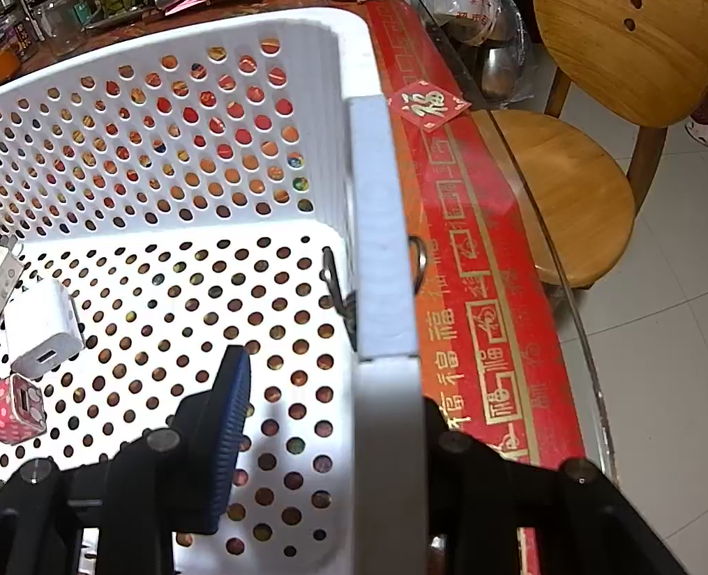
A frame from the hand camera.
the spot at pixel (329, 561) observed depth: 0.147 m
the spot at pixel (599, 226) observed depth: 0.688 m
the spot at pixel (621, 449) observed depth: 0.832 m
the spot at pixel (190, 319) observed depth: 0.207 m
